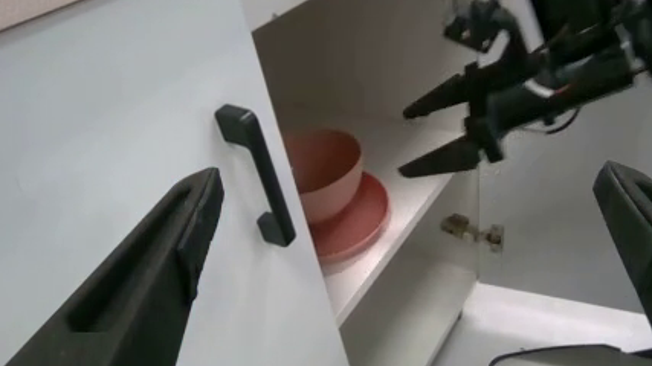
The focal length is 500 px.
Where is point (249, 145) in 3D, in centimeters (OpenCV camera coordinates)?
(-4.2, -2.0, 28.6)

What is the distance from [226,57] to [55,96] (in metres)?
0.091

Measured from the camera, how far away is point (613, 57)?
0.364m

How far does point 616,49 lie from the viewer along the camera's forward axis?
1.186ft

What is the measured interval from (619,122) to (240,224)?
53.5 centimetres

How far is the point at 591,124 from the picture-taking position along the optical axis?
629 millimetres

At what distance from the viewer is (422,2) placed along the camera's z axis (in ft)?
2.111

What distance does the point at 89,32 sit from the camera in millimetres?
209

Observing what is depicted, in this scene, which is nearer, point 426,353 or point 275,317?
point 275,317

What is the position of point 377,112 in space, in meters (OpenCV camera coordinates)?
(0.082, -0.110, 0.786)

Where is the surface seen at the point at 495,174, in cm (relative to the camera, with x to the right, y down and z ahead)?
(25.5, -1.3, 73.4)

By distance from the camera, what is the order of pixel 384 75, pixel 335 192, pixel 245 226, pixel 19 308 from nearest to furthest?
pixel 19 308 → pixel 245 226 → pixel 335 192 → pixel 384 75

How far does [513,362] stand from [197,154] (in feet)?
1.655

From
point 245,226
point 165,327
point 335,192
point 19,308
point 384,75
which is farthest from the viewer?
point 384,75

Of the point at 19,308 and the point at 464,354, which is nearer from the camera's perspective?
the point at 19,308

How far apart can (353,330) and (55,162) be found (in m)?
0.659

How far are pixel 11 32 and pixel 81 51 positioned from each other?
2.5cm

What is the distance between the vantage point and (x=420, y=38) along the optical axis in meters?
0.674

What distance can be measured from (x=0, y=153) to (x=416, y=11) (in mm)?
561

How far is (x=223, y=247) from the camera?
300 millimetres

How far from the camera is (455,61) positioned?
0.664 m

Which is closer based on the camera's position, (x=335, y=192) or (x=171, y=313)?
(x=171, y=313)

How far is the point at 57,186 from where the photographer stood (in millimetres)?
212
